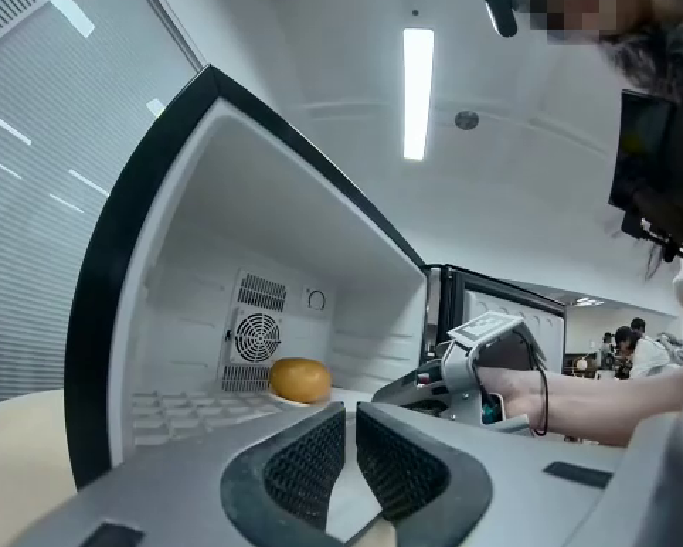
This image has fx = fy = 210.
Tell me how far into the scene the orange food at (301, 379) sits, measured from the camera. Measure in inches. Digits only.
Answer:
9.7
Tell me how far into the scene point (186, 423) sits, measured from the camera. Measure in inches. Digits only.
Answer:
5.6
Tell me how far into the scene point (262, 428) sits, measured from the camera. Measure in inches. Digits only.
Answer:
2.7
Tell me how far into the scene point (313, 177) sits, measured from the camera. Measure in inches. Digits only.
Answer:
6.5
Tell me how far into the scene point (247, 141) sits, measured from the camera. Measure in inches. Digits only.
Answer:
5.1
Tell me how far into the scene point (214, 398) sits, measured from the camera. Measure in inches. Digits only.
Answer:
8.8
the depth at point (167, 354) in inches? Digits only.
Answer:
8.5
